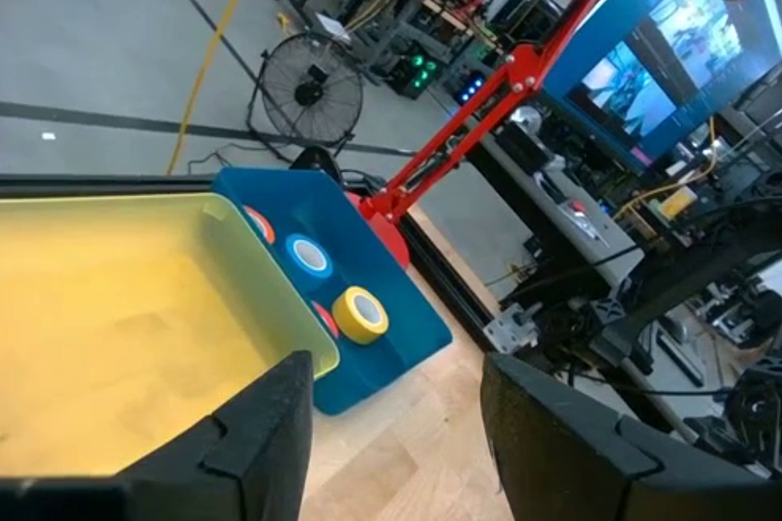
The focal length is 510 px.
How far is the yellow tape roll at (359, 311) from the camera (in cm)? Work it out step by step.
Real span ≈ 6.1 cm
Opposite edges: (340, 296), (380, 336)
Span in the image = √((380 - 340)² + (336 - 296)²) = 57 px
Distance from the camera = focal length × real span / span in the image = 510 × 6.1 / 57 = 54.6 cm
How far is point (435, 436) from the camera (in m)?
0.541
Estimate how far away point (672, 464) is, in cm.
6.0
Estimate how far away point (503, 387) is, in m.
0.092
